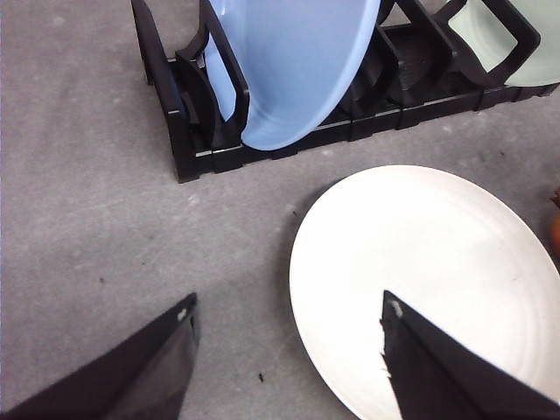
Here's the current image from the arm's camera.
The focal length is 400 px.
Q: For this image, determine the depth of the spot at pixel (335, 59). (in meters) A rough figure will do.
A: About 0.24 m.
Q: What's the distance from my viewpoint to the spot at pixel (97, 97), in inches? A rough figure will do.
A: About 14 in.
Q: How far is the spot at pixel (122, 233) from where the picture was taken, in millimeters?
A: About 292 mm.
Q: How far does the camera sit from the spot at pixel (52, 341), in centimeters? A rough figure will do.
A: About 25 cm.
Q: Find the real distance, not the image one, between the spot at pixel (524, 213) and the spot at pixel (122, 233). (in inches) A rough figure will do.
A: About 13 in.
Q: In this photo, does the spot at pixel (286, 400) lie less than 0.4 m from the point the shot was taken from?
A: Yes.
